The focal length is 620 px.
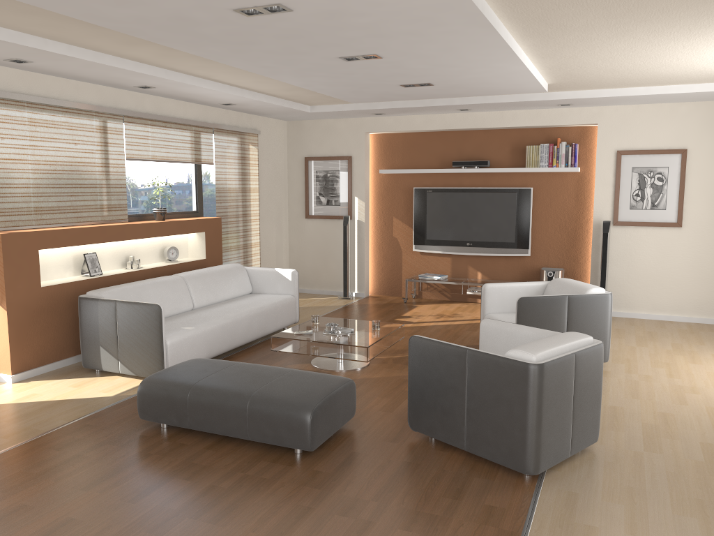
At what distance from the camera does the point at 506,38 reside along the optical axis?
13.3ft

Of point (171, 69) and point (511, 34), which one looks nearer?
point (511, 34)

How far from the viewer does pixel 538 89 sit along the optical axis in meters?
6.07

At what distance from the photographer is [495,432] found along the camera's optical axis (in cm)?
340

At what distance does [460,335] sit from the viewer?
658 centimetres

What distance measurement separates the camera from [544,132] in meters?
7.84

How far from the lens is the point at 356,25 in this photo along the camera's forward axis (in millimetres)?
3646

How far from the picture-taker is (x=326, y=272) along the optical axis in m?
9.03

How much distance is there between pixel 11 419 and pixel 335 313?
161 inches

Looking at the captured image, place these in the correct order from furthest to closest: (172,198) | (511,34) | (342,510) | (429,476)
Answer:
(172,198) → (511,34) → (429,476) → (342,510)

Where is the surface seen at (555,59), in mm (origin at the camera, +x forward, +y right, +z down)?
(5030, 1614, -1693)

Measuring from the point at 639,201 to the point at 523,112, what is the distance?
1.74 m

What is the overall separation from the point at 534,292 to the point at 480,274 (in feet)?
8.05

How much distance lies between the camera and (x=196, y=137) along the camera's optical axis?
23.3ft

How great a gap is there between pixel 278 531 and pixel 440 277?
18.6ft

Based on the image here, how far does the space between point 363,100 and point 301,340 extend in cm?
286

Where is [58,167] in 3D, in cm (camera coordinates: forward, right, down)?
(540, -260, -88)

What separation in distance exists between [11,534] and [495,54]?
162 inches

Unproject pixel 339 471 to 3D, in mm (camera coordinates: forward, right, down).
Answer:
(3439, -99, 1130)

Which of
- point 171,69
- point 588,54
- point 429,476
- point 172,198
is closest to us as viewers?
point 429,476

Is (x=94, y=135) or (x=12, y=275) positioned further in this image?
(x=94, y=135)

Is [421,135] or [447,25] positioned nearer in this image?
[447,25]

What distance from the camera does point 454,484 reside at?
3.29m
